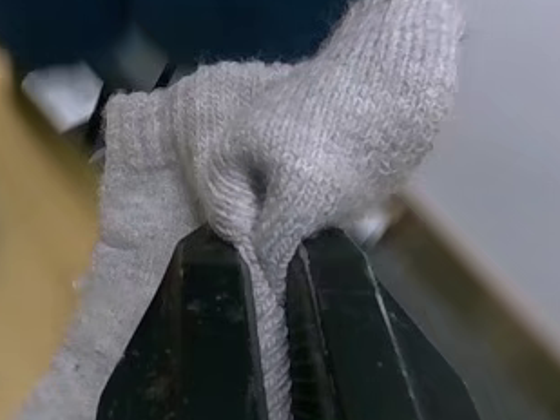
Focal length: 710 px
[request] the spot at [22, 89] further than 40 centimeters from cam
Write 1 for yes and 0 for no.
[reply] 0
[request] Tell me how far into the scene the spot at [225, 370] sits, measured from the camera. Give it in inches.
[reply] 2.6 inches
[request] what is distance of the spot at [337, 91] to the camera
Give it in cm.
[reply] 8.8 centimeters
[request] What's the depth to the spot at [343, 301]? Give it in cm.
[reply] 7.5 centimeters
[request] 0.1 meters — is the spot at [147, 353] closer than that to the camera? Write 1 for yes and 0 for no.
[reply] 1
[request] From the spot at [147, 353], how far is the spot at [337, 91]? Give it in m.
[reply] 0.040 meters
